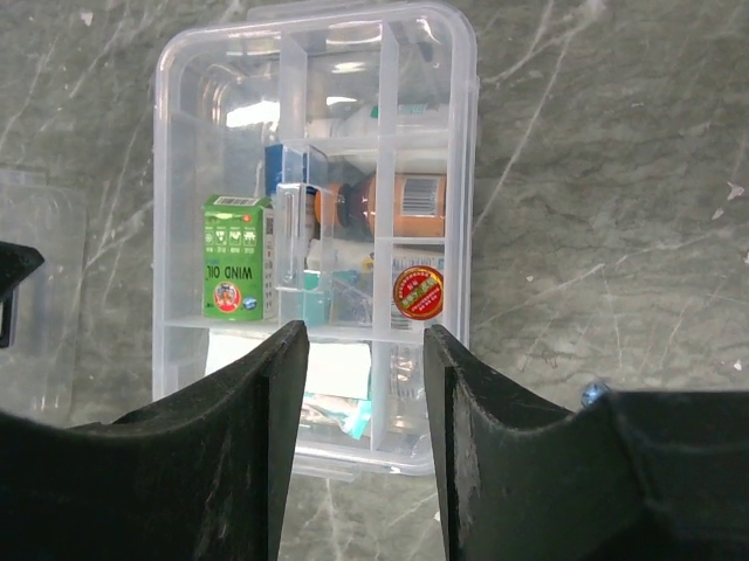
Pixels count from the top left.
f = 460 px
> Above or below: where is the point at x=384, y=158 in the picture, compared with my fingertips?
Above.
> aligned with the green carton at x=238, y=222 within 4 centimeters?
No.
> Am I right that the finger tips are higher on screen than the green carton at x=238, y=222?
No.
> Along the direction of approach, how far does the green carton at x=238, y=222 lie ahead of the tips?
Approx. 8.1 centimeters.
